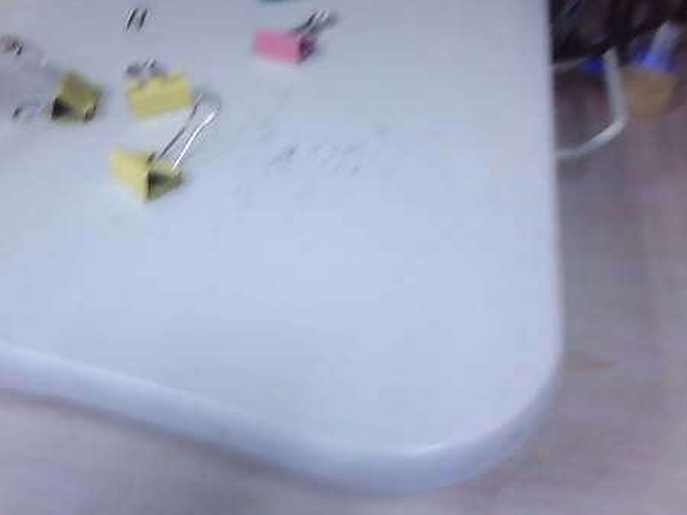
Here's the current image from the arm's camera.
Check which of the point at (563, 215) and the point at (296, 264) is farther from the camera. the point at (563, 215)
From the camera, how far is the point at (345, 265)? about 22.0cm
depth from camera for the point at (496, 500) about 22.4cm
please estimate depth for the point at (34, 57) about 34.3cm
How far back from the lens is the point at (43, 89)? about 31.6cm
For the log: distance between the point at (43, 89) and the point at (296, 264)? about 17.5cm
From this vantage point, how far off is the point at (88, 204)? about 24.9cm
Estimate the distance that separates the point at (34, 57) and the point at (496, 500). about 29.4cm
